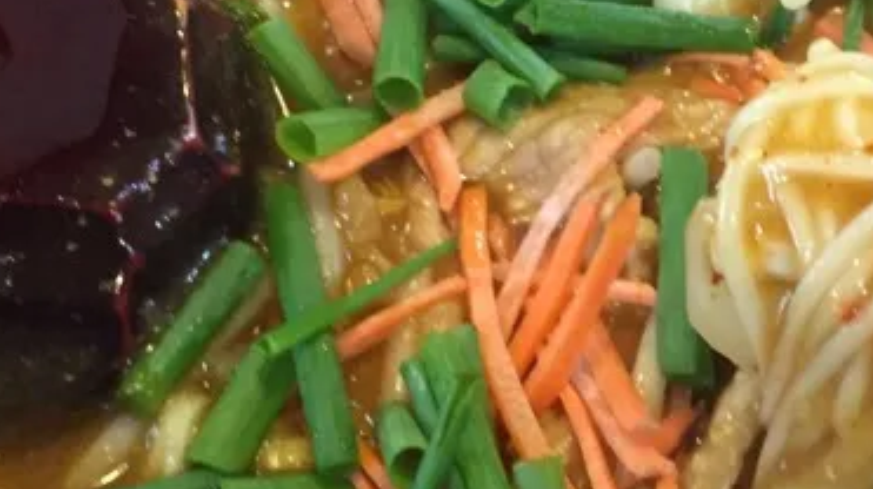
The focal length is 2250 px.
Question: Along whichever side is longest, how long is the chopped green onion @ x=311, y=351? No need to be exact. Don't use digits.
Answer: thirty-eight millimetres

